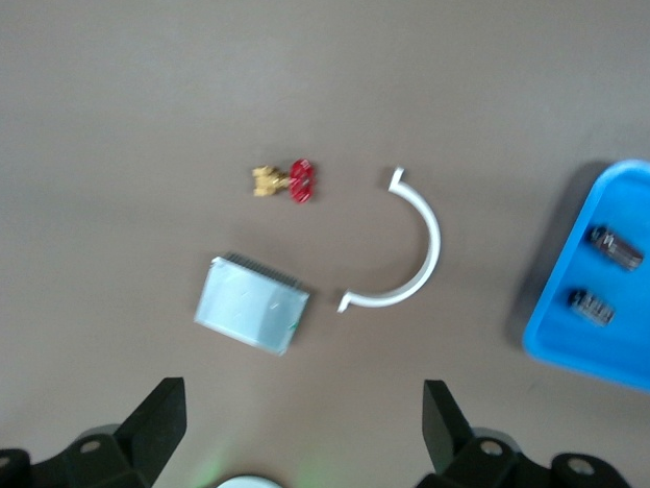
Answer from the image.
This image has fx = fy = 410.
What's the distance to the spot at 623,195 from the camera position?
Somewhere near 18.9 inches.

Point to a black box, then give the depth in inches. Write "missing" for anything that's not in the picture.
missing

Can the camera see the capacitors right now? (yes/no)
Yes

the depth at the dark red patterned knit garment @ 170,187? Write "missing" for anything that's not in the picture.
missing

